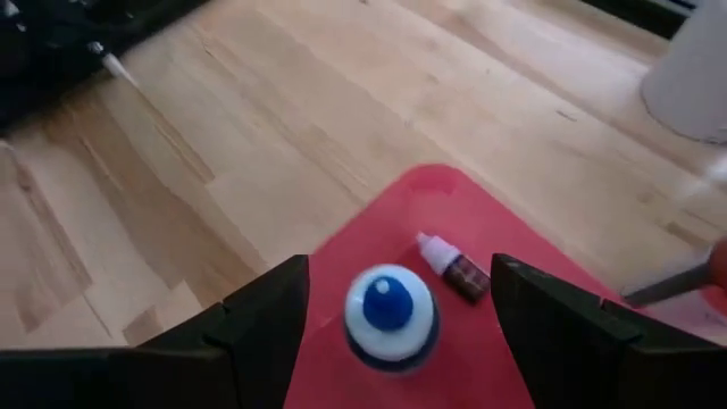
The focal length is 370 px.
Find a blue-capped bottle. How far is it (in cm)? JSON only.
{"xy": [392, 314], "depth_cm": 10.4}
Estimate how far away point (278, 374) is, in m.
0.080
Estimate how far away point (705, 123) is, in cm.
21.9
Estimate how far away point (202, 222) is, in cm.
24.2
